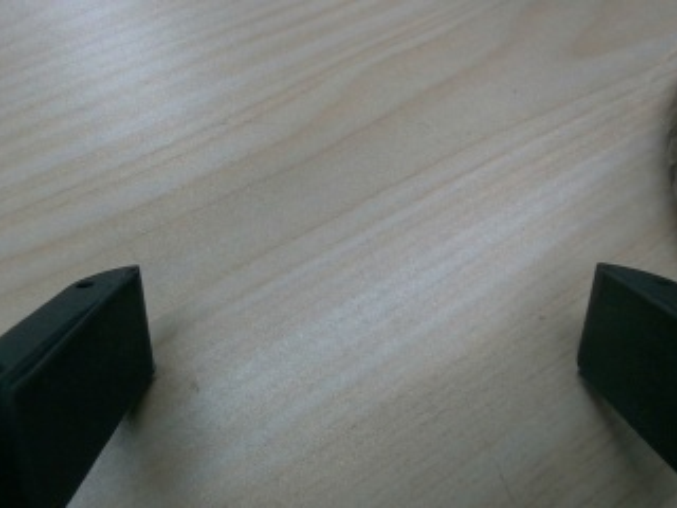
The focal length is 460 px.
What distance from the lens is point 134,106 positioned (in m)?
0.13

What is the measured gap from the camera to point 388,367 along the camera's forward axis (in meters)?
0.10

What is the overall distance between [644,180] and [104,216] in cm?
14.1

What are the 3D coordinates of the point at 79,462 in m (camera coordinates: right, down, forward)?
(-0.037, 0.030, 0.064)

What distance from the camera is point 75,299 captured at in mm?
69

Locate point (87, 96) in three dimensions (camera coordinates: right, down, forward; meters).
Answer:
(-0.073, -0.046, 0.132)

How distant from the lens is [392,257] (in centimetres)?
11.1

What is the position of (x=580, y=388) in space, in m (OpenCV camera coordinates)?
(0.052, 0.029, 0.098)

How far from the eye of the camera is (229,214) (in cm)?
11.5

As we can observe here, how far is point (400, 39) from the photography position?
0.480 feet

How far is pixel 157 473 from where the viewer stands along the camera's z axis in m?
0.09

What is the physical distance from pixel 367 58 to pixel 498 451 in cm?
11.4

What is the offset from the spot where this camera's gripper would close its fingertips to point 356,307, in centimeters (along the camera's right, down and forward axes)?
(-0.3, 0.5, -0.9)

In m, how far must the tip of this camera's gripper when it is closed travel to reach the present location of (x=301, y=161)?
0.04

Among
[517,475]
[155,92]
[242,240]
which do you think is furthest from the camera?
[155,92]

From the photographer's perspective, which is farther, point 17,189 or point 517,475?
point 17,189

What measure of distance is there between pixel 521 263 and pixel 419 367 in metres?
0.04

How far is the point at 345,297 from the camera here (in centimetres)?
10.6

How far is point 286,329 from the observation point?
0.10 meters

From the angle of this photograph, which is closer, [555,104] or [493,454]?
[493,454]

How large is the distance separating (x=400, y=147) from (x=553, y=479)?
0.281ft

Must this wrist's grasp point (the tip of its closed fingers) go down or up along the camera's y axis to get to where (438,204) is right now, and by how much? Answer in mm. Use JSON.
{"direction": "up", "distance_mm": 20}

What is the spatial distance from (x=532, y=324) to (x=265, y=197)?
7.1 centimetres

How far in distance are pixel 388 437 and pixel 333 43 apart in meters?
0.12

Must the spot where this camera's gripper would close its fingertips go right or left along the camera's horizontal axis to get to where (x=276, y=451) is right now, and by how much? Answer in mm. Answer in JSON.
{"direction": "left", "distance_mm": 20}

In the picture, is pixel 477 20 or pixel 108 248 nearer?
pixel 108 248

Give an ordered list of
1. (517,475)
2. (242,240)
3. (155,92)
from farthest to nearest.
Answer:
(155,92) > (242,240) > (517,475)
